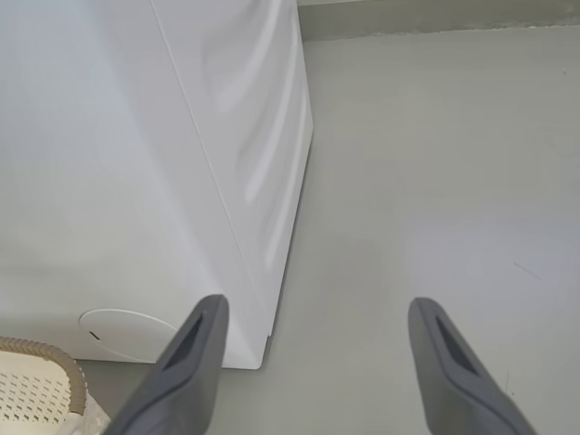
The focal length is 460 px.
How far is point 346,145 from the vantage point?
686 millimetres

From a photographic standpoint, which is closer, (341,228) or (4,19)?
(4,19)

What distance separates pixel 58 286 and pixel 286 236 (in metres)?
0.248

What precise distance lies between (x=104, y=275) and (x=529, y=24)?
0.853 m

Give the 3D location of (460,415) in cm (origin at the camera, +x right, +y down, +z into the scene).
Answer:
(2.8, 3.3, 7.3)

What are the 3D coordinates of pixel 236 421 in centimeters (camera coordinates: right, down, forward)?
(-5.1, 19.4, 42.6)

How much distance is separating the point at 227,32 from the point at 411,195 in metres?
0.340

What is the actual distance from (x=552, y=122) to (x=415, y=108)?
0.198m

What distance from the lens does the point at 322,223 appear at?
58.3 cm

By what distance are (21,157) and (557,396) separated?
45.1 centimetres

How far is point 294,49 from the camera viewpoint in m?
0.565

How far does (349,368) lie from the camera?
44.1 cm

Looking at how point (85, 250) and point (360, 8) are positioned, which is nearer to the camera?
point (85, 250)

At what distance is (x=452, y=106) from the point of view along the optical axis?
70.7 cm

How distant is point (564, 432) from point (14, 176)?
1.491 feet

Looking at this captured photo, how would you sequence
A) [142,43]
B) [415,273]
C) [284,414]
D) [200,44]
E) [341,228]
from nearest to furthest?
[142,43], [200,44], [284,414], [415,273], [341,228]

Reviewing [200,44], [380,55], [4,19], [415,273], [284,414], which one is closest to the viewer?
[4,19]

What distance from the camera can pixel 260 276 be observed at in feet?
1.418

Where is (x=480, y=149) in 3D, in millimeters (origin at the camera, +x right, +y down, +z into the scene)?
(264, -93, 627)

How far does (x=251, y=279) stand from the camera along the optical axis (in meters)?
0.409

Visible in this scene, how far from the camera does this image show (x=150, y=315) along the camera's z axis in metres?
0.382

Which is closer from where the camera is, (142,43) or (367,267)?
(142,43)

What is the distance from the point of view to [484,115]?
67.7cm
